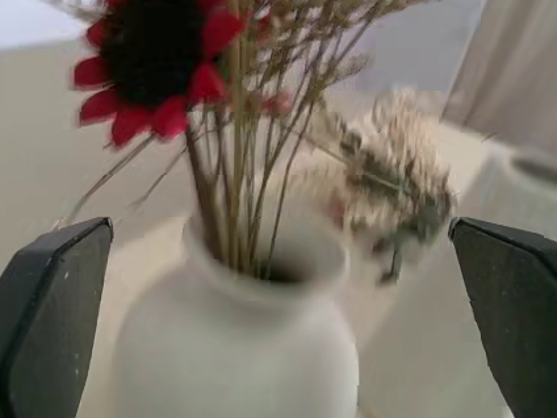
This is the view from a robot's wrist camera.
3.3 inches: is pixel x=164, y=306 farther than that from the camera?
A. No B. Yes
B.
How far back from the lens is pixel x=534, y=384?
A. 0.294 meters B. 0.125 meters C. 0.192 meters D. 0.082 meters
D.
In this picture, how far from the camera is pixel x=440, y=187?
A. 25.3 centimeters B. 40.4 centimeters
B.
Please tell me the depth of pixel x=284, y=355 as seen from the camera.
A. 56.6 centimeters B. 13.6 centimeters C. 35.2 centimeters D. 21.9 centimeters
B.
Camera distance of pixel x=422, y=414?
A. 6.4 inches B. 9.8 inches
B.
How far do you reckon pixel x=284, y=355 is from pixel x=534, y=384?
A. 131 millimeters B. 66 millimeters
B.
